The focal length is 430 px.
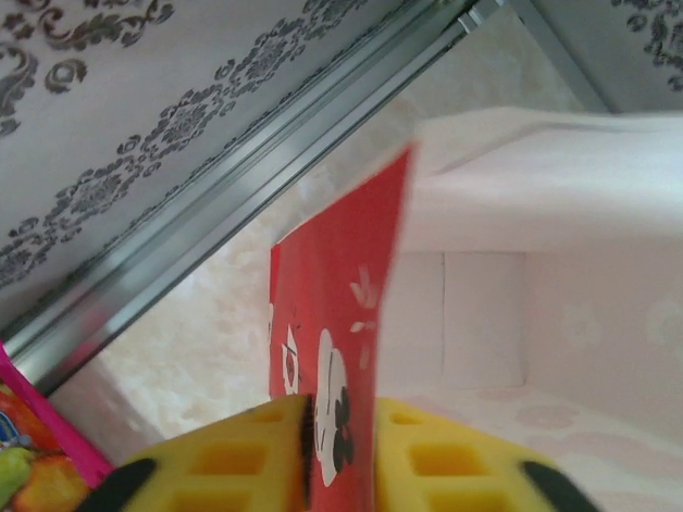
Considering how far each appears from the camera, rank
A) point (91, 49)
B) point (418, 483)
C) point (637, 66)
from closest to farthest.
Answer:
point (418, 483), point (91, 49), point (637, 66)

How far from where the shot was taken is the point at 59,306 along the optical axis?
29.6 cm

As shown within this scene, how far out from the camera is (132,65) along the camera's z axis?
0.481 feet

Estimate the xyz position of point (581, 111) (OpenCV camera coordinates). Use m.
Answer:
(0.211, -0.127, 0.377)

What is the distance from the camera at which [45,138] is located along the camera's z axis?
145mm

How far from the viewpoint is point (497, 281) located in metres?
0.35

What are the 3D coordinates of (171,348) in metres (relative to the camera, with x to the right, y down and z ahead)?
(-0.119, 0.065, 0.295)

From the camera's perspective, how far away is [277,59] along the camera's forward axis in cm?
25.5

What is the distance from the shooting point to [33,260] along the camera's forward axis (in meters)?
0.23

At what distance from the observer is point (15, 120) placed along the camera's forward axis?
0.411 feet

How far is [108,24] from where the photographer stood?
0.396 ft

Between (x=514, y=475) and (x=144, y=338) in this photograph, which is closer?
(x=514, y=475)

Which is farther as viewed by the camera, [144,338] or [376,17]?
[376,17]

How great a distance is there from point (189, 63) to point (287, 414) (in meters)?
0.16

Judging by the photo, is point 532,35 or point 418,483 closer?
point 418,483

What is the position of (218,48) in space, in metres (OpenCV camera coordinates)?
(-0.054, -0.090, 0.185)

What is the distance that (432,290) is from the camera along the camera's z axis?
335 millimetres

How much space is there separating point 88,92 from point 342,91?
24.0 cm

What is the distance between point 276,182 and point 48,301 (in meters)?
0.18

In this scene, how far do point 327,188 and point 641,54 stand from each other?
27.8 centimetres

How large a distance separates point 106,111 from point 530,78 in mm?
337

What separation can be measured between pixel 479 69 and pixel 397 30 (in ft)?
0.25

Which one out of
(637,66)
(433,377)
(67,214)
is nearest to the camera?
(67,214)
